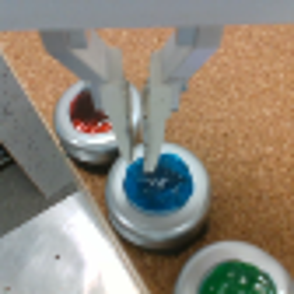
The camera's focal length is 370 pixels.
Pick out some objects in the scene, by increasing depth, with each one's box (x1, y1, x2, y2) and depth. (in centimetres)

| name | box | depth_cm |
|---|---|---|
| silver jar blue center | [122, 154, 196, 214] | 22.0 |
| silver jar red center | [70, 91, 112, 133] | 26.4 |
| silver metal plate | [0, 192, 147, 294] | 69.4 |
| gray metal bar | [0, 56, 77, 196] | 140.7 |

